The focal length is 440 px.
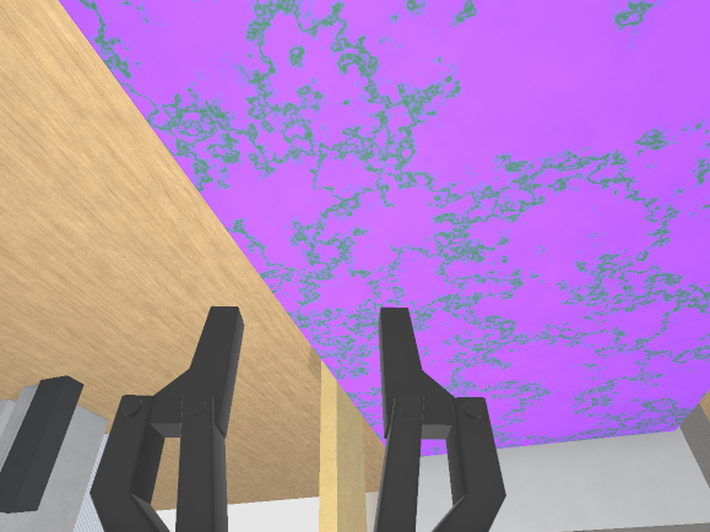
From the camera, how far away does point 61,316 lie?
70.28 inches

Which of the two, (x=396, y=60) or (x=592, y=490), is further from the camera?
(x=592, y=490)

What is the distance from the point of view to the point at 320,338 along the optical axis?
2.130 ft

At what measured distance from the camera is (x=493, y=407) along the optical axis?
0.87 m

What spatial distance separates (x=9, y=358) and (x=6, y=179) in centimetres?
123.2

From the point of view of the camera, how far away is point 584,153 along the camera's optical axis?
40.8 centimetres

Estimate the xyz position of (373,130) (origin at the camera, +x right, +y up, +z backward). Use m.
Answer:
(0.016, 0.116, -0.381)

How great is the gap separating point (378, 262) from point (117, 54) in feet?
1.05

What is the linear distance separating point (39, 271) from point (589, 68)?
1.79 meters

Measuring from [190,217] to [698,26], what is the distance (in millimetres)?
1302

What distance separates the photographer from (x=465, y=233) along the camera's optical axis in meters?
0.48

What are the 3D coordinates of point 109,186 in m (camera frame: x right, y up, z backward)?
(-0.716, 0.231, -1.275)

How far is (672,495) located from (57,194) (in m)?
1.73

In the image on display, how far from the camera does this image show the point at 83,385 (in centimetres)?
228.6

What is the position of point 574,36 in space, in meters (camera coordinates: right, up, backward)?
(0.159, 0.166, -0.327)

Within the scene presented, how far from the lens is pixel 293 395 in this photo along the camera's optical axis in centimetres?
245.5

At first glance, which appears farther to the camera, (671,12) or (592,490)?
(592,490)

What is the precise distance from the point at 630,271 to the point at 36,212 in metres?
1.55

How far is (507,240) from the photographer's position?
496 mm

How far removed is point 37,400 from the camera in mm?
2138
